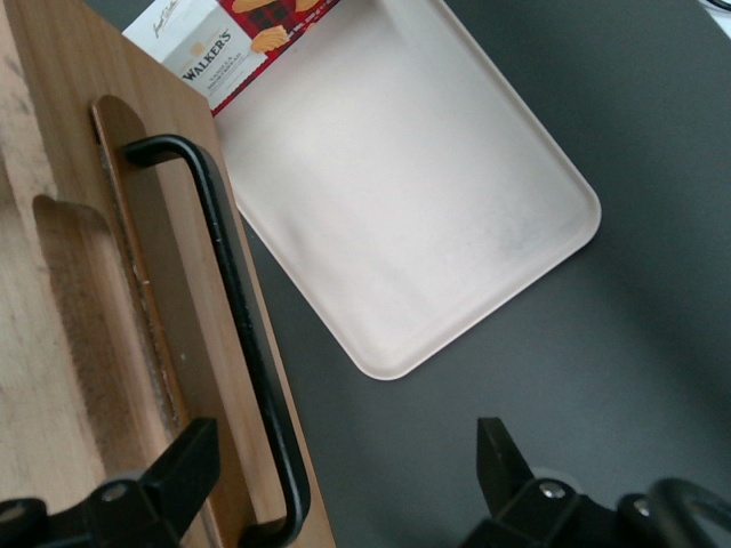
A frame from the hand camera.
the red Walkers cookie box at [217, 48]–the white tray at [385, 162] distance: 172 mm
